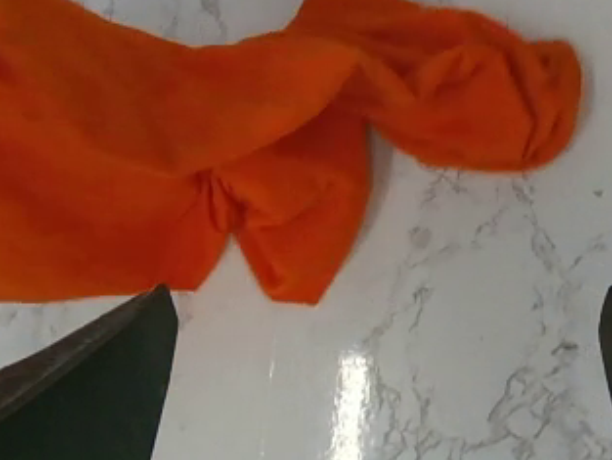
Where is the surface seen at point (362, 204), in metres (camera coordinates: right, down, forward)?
(0.032, -0.014, 0.417)

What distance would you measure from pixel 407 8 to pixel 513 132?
96 millimetres

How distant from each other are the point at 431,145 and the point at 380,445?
15.9cm

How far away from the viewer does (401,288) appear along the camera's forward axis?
411 mm

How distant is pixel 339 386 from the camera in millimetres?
414

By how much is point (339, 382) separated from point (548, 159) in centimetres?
16.3

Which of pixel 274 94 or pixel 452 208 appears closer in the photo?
pixel 274 94

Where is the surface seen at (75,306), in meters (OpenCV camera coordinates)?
(-0.140, 0.046, 0.488)

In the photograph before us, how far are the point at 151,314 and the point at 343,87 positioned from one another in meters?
0.26

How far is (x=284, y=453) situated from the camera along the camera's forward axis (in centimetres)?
42.0

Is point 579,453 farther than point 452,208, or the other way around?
point 452,208

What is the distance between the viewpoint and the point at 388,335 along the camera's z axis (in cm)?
40.9

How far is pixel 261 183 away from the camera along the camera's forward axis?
406mm

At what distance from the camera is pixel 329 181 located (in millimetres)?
410

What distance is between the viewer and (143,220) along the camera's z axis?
1.356 ft

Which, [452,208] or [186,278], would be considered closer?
[452,208]

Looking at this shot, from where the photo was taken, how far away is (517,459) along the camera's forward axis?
0.37m

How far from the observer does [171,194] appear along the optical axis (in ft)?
1.36

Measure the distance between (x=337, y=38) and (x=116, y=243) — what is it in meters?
0.16

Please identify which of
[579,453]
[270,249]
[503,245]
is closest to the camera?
[579,453]

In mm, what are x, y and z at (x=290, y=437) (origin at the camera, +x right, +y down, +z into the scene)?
(-7, 112, 420)

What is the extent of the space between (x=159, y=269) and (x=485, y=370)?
0.19 metres

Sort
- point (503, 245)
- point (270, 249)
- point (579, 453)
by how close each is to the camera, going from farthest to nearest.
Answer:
point (270, 249), point (503, 245), point (579, 453)
